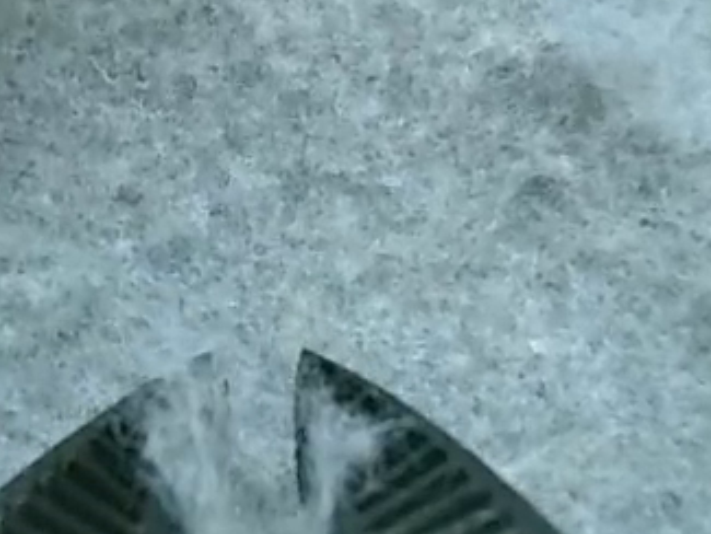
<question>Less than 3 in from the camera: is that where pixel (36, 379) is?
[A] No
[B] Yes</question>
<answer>A</answer>
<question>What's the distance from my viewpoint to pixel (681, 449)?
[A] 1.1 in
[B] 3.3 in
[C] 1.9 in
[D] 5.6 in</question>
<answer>D</answer>
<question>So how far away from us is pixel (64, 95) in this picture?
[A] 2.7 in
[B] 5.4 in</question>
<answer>B</answer>
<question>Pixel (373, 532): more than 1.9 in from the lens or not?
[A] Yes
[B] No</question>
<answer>A</answer>
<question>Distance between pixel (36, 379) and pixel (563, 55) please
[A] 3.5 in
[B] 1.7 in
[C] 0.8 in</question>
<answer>A</answer>
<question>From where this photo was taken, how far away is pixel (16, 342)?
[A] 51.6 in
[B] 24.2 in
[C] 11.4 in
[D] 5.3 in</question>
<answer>D</answer>
